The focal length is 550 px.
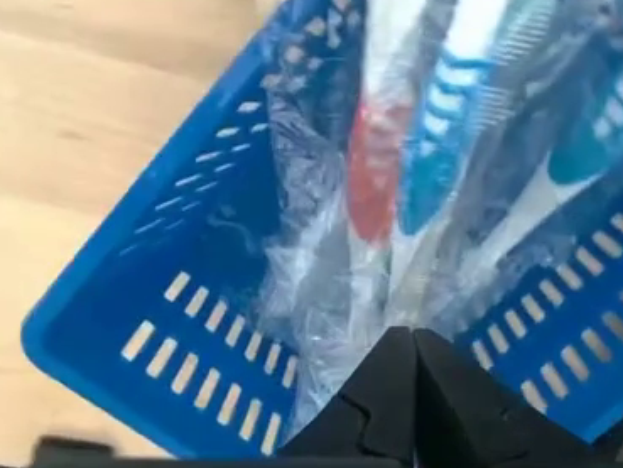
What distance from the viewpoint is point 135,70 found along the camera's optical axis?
15.5 cm

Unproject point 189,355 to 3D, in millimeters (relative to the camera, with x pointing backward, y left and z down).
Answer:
(-135, 29, 29)

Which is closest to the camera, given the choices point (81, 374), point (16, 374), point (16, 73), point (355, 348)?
point (81, 374)

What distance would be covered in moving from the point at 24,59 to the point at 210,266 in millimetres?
75

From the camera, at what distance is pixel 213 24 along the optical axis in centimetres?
15.0

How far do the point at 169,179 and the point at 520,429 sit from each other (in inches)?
3.02

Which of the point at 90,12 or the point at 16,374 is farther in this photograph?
the point at 16,374

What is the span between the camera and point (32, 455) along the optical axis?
0.201m

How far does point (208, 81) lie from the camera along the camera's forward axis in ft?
0.508

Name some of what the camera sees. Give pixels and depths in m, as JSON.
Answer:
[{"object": "blue basket", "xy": [152, 313], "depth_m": 0.133}]

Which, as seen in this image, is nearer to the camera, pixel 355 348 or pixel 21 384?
pixel 355 348

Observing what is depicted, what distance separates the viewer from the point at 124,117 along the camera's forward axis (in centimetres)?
16.0

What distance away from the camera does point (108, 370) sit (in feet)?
0.392

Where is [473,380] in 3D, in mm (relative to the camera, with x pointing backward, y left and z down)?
(-77, -24, 21)

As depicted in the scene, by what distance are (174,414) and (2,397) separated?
0.103 m

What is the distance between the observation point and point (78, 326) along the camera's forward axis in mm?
119

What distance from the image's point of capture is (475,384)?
0.249ft

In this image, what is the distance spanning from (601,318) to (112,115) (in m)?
0.141
